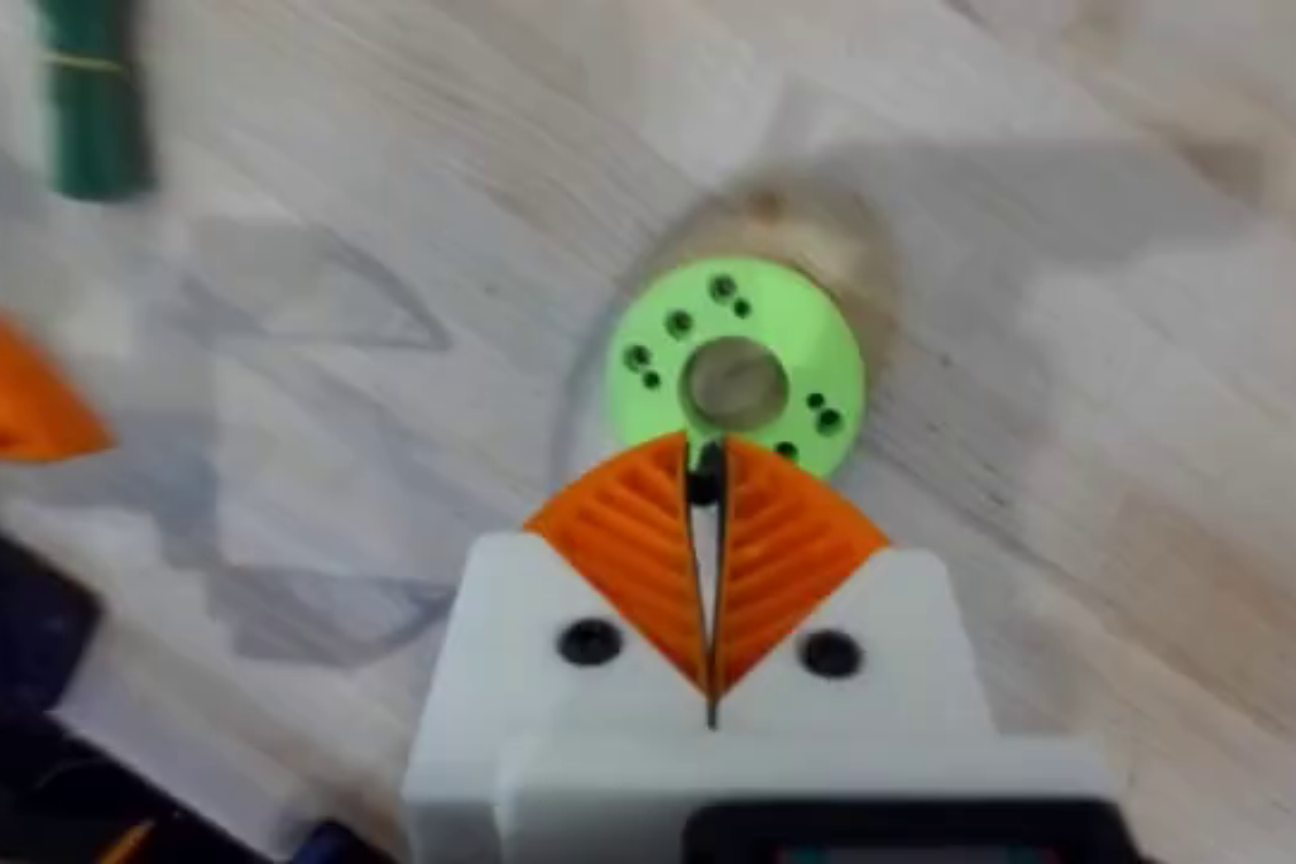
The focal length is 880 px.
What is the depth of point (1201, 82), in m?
0.279
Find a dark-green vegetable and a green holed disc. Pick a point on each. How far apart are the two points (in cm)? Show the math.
Dark-green vegetable: at (92, 109), depth ≈ 30.6 cm
Green holed disc: at (730, 378), depth ≈ 31.8 cm
Offset in the image plane ≈ 24.2 cm
Depth offset = 31.8 - 30.6 = 1.2 cm
Total distance = √(offset in the image plane² + depth offset²) = √(24.2² + 1.2²) = 24.2 cm
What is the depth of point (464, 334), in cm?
33.0
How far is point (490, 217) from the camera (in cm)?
31.8
